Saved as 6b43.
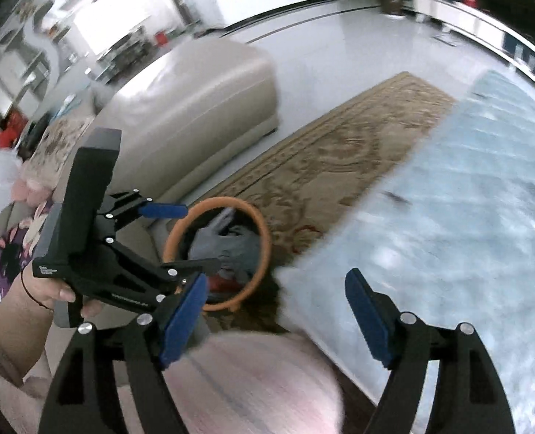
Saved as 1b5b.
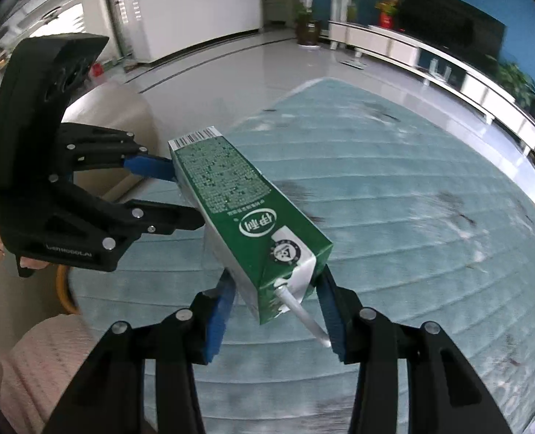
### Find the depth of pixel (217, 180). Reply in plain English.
Its depth is about 0.124 m.

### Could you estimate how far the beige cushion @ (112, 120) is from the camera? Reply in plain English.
Maybe 0.670 m.

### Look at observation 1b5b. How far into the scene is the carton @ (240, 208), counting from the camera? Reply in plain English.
Roughly 0.112 m from the viewpoint.

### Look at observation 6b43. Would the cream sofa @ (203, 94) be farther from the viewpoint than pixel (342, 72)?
No

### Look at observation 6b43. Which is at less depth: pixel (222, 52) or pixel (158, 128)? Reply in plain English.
I'd say pixel (158, 128).

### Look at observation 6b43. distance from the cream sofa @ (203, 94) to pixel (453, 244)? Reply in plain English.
Approximately 0.696 m.

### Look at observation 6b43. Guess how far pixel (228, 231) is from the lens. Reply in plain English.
That's 0.531 m.

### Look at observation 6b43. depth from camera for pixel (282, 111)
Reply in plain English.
Around 1.030 m.

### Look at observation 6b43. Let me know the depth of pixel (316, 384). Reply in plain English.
Roughly 0.146 m from the viewpoint.

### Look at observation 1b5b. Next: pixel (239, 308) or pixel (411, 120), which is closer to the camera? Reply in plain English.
It looks like pixel (239, 308) is nearer.

